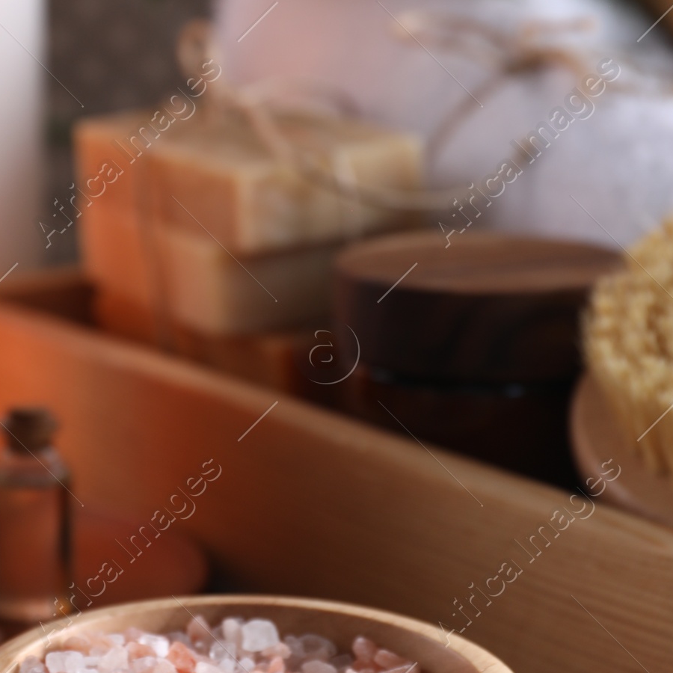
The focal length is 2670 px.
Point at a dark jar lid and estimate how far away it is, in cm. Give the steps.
Pixel: (466, 304)
Edge pixels: (334, 300), (585, 304)
Size in pixels = sqrt((585 - 334)**2 + (304 - 300)**2) = 251 px
Actual size ~ 5.6 cm
Distance = focal length * actual size / size in pixels = 2670 * 5.6 / 251 = 59.6 cm
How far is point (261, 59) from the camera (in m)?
0.846
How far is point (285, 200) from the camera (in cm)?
65.9
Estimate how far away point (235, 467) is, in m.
0.620
